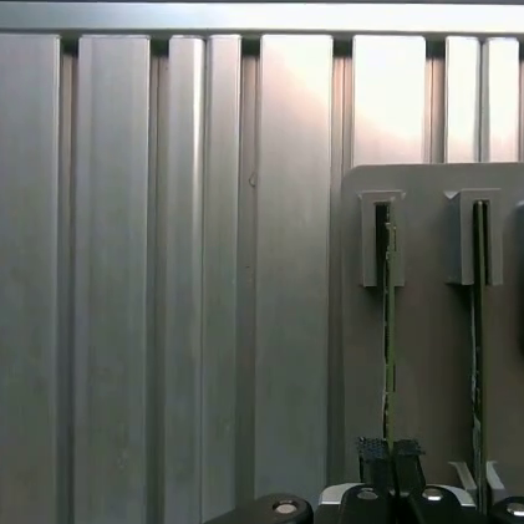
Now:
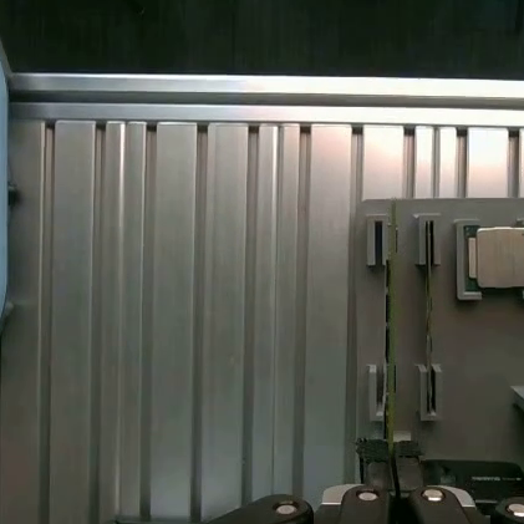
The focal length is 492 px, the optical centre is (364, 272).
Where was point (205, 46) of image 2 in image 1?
hidden
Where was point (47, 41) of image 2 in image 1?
out of view
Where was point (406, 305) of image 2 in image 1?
[432, 355]
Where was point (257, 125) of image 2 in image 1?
[165, 36]
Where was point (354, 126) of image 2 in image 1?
[336, 37]
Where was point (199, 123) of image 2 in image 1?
[64, 35]
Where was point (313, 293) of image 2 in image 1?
[264, 332]
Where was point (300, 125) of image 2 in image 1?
[242, 36]
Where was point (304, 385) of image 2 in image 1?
[250, 496]
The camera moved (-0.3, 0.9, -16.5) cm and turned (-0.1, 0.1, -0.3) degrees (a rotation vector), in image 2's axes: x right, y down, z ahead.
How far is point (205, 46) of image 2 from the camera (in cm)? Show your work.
Same point in image 1: hidden, so can't triangulate
Depth ≈ 122.4 cm
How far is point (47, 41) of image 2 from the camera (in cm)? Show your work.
Same point in image 1: out of view, so can't triangulate
Depth ≈ 122.2 cm
